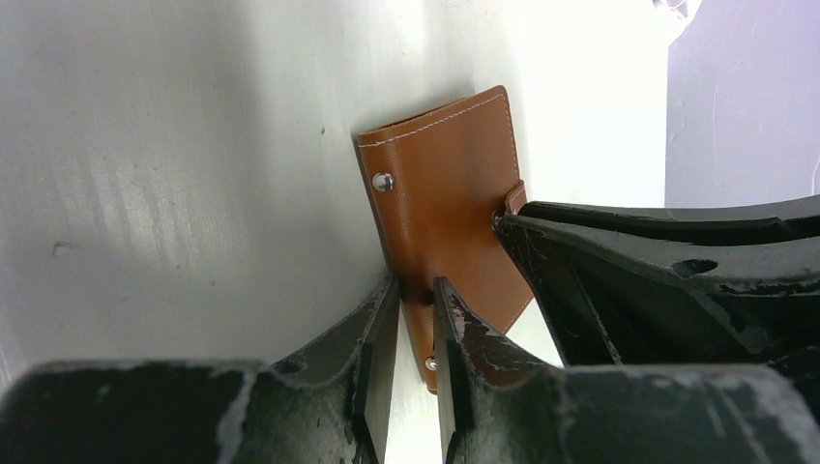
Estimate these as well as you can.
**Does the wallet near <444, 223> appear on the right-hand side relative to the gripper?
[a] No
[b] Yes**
b

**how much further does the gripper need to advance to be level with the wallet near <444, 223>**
19 millimetres

